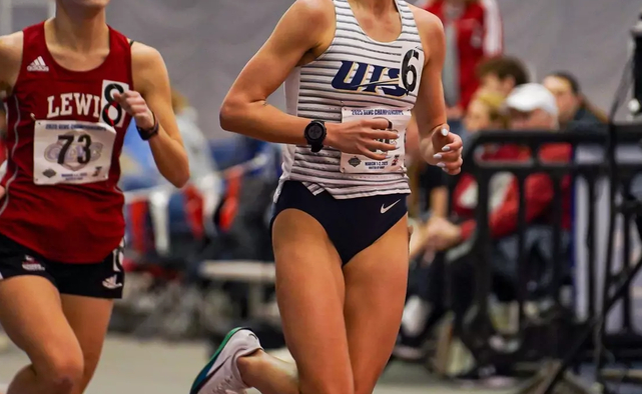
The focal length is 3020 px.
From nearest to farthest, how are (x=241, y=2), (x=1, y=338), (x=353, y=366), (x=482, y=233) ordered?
(x=353, y=366) < (x=482, y=233) < (x=1, y=338) < (x=241, y=2)

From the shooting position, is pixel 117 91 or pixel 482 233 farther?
pixel 482 233

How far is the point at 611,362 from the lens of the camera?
57.4 ft

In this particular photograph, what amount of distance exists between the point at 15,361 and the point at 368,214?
1200cm

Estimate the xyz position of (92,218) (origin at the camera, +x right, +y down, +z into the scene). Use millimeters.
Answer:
(-769, 72, 10187)

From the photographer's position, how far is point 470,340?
1771cm

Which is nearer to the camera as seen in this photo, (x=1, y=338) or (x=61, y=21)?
(x=61, y=21)

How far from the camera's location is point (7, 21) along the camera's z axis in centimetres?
2975

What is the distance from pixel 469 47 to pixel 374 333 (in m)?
12.5

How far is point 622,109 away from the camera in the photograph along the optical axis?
2599 cm

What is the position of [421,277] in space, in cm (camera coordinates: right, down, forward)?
(62, 50, 1874)

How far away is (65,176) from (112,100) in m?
0.31

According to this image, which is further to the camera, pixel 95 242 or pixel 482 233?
pixel 482 233

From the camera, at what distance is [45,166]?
10.2 meters

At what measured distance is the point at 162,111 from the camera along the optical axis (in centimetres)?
1046

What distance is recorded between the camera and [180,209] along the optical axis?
24699 millimetres

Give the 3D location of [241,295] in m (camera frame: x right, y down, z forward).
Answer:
(-0.62, 0.78, 23.85)

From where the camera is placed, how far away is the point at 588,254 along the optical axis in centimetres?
1745

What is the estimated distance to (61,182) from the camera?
10.2 m

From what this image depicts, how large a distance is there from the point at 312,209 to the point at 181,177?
140 cm

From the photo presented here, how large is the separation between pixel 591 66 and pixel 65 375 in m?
16.6

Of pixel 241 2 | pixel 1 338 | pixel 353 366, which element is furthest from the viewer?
pixel 241 2

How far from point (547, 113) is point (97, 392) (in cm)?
322
